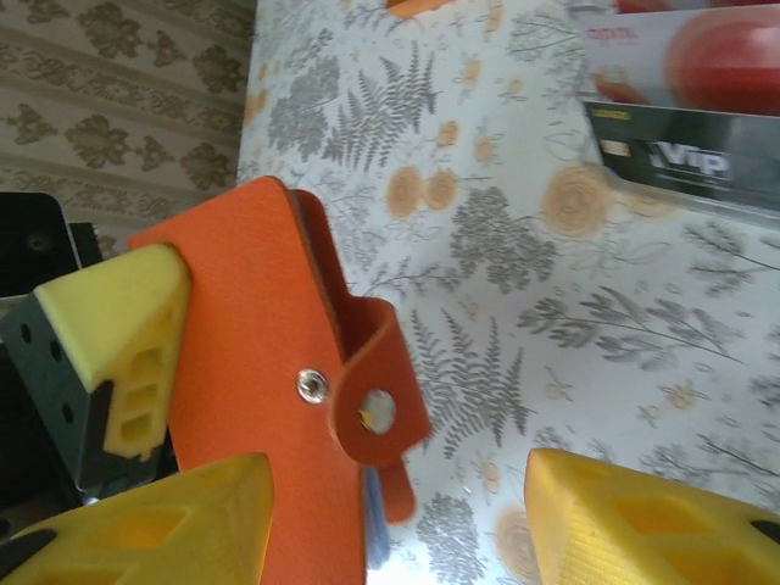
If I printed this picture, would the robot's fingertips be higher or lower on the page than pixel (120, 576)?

Higher.

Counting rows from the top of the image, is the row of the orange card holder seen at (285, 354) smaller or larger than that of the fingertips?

Smaller.

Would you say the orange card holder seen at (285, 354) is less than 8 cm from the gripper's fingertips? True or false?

True.

